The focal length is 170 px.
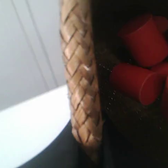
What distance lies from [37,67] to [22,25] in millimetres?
159

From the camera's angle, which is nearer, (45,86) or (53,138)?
(53,138)

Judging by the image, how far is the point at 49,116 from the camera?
0.65 meters

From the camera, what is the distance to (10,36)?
2.022 feet

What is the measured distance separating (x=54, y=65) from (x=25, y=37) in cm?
15.1

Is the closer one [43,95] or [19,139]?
[19,139]

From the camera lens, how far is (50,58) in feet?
2.21

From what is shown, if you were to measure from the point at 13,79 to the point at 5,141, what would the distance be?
22.4 centimetres

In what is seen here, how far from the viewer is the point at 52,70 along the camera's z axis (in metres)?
0.70

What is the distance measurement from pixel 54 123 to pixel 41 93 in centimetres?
17.0

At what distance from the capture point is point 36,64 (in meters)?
0.67

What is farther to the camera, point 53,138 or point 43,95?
point 43,95

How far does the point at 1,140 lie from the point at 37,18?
429 mm

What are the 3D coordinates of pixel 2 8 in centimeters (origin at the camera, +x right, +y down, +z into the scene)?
(-27.1, -25.3, 57.5)

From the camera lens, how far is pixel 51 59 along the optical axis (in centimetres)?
67.6

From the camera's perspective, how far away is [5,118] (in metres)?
0.67

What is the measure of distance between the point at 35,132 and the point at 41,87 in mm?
193

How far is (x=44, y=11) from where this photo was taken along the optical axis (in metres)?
0.60

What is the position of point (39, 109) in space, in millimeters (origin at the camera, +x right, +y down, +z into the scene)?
(-178, 102, 698)

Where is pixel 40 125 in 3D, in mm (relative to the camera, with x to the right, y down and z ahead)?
(-153, 144, 618)

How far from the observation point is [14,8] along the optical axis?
22.95 inches
